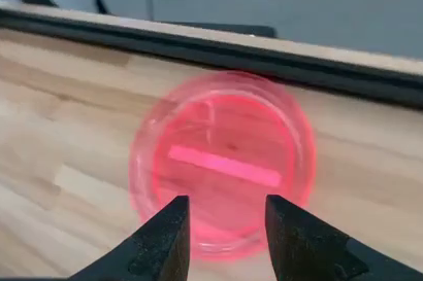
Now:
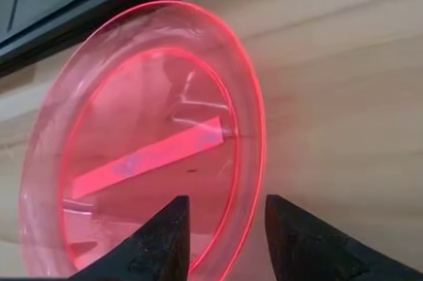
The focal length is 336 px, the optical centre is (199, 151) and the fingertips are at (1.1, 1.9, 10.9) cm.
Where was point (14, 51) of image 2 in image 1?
[122, 43]
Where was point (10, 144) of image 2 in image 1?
[94, 104]
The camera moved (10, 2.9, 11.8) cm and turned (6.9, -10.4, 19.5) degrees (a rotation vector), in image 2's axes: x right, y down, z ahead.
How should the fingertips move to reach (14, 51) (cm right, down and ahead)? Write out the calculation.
Match in image 1: (122, 43)
Lens distortion: small
With the camera's turn undone = (122, 43) rotated by (-6.9, 10.4, -19.5) degrees = (161, 108)
Disparity in x = 161 − 14 = 147 px
Pixels from centre = 161 − 199 = -38 px
Depth = (focal length × move right − pixels from centre × move ahead) / disparity = (336 × 10 − (-38) × 11.8) / 147 = (3360 − (-448.4)) / 147 = 3808.4 / 147 = 25.9 cm
Right of the camera = (x − centre x) × depth / focal length = (14 − 199) × 25.9 / 336 = -14.3 cm
Down from the camera = (y − centre y) × depth / focal length = (51 − 151) × 25.9 / 336 = -7.7 cm
From the fingertips = (right, down, depth) − fingertips = (-14.3, -7.7, 25.9) − (1.1, 1.9, 10.9) = (-15.4, -9.6, 15.0) cm
Between the fingers? no
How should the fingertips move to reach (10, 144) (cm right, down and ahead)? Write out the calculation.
Match in image 1: (94, 104)
Lens distortion: small
With the camera's turn undone = (94, 104) rotated by (-6.9, 10.4, -19.5) degrees = (155, 171)
Disparity in x = 155 − 10 = 145 px
Pixels from centre = 155 − 199 = -44 px
Depth = (focal length × move right − pixels from centre × move ahead) / disparity = (336 × 10 − (-44) × 11.8) / 145 = (3360 − (-519.2)) / 145 = 3879.2 / 145 = 26.8 cm
Right of the camera = (x − centre x) × depth / focal length = (10 − 199) × 26.8 / 336 = -15.1 cm
Down from the camera = (y − centre y) × depth / focal length = (144 − 151) × 26.8 / 336 = -0.6 cm
From the fingertips = (right, down, depth) − fingertips = (-15.1, -0.6, 26.8) − (1.1, 1.9, 10.9) = (-16.2, -2.5, 15.9) cm
Between the fingers? no
